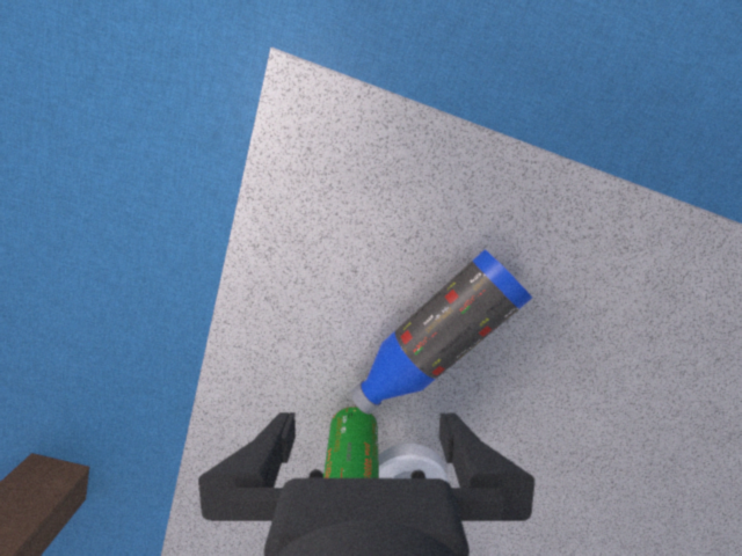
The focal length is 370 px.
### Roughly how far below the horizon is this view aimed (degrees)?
71°

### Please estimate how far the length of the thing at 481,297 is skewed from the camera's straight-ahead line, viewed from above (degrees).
45°

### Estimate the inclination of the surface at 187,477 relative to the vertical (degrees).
90°

